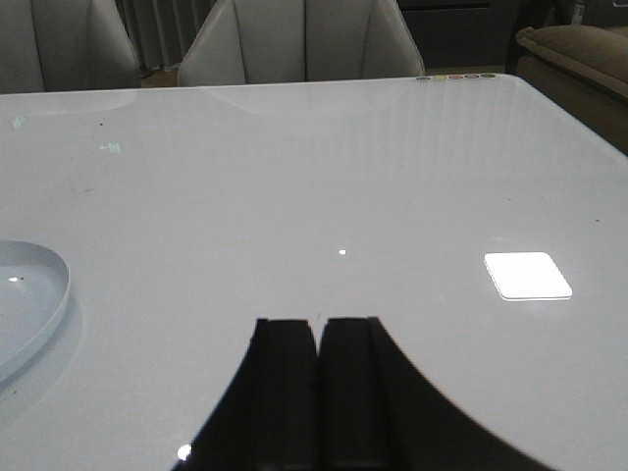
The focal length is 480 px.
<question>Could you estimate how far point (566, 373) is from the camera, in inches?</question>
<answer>roughly 12.0 in</answer>
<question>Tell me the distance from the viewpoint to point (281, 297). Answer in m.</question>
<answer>roughly 0.376 m</answer>
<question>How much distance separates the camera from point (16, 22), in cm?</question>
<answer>roughly 107.7 cm</answer>
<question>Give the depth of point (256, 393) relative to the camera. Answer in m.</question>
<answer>roughly 0.084 m</answer>
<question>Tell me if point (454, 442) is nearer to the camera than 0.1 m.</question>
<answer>yes</answer>
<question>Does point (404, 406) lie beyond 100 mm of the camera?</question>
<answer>no</answer>
